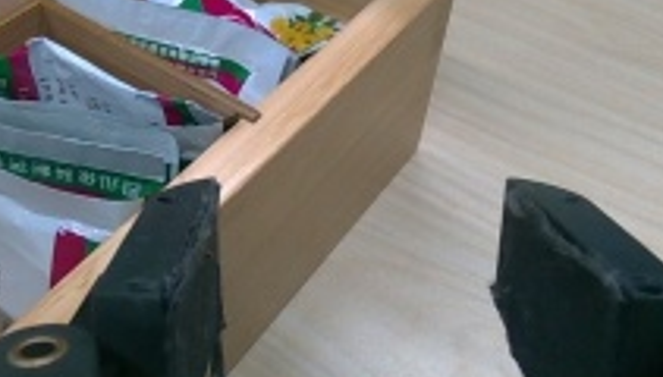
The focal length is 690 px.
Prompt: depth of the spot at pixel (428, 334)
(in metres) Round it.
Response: 0.21

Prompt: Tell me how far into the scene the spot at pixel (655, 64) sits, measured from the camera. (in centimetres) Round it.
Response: 29

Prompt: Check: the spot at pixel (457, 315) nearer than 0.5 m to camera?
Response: yep

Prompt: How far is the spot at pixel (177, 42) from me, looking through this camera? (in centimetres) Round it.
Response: 17

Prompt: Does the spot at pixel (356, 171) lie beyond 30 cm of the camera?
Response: nope

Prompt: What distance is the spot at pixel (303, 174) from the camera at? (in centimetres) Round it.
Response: 17

